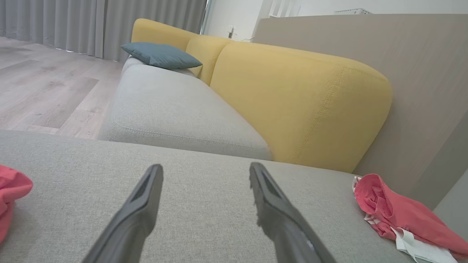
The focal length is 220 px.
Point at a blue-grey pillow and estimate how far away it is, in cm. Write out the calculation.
Pixel: (163, 56)
Opposite edges: (121, 46), (201, 64)
Size in pixels = √((201 − 121)² + (64 − 46)²) = 82 px
Physical size ≈ 64.9 cm
Depth = focal length × physical size / size in pixels = 220 × 64.9 / 82 = 174.1 cm
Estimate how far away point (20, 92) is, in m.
1.408
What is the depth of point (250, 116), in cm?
102.1
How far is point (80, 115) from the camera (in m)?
1.336
